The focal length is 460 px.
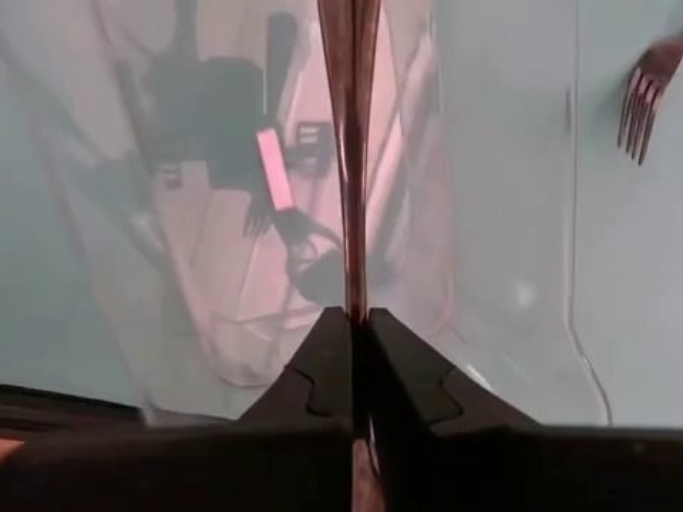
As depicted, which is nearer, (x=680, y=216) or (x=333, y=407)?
(x=333, y=407)

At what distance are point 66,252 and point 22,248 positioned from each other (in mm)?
19

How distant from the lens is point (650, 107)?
0.851 ft

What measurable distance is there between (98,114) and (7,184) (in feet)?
0.171

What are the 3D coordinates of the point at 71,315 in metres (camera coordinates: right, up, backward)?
(-0.135, -0.030, -0.224)

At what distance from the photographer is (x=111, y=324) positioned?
23.0cm

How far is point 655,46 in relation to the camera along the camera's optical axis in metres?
0.248

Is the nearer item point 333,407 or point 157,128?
point 333,407

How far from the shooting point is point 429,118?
23.3 cm

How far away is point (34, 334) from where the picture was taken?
223mm

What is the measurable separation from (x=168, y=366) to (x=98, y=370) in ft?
0.117

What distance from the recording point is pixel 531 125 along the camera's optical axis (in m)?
0.247

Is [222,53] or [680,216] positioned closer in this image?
[222,53]

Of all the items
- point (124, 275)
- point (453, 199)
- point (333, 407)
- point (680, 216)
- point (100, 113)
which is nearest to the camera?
point (333, 407)

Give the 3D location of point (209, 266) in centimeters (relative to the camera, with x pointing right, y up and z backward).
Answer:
(-6.7, -0.5, -23.3)

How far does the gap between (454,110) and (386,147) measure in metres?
0.039

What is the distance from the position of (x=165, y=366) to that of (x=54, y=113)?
13.5cm

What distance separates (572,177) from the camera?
263 mm

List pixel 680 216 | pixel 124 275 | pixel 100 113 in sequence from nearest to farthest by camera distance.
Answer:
pixel 100 113, pixel 124 275, pixel 680 216

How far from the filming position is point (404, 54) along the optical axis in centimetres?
22.1

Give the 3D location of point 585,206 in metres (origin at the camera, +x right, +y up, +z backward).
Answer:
(0.139, 0.028, -0.271)

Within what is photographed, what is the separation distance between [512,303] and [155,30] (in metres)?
0.237

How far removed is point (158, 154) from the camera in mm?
210
